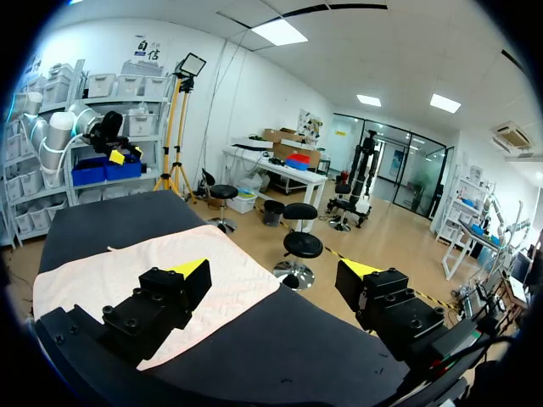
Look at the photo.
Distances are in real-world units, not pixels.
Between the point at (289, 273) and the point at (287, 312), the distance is 1.09 m.
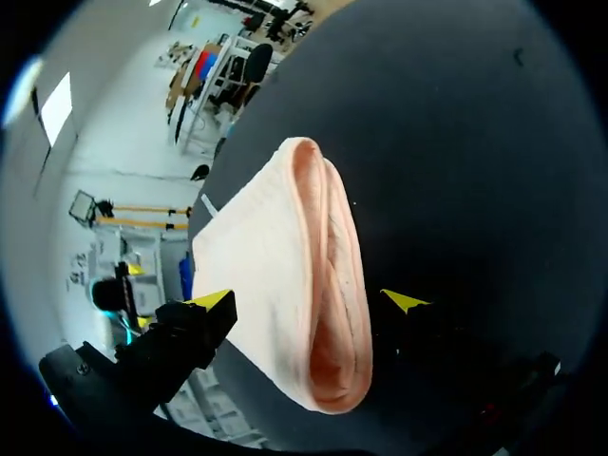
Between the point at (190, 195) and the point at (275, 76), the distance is 2.18 m.
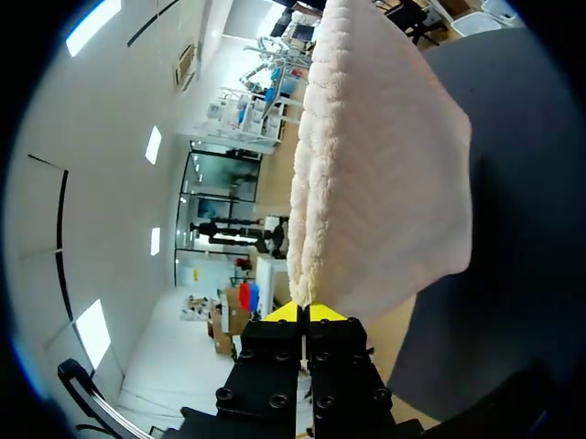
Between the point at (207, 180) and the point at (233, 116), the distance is 1.64 m.
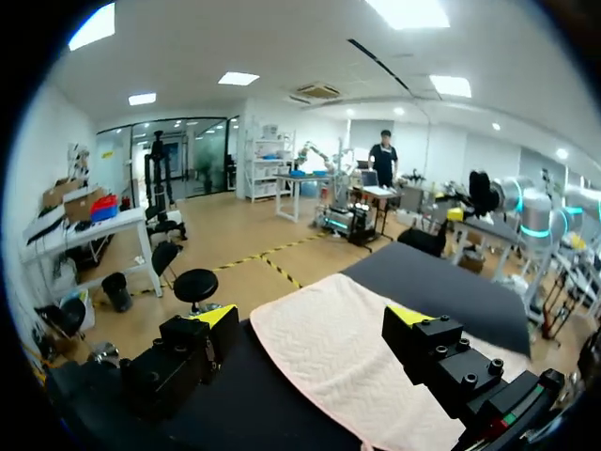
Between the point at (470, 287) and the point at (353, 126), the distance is 4.65 m.
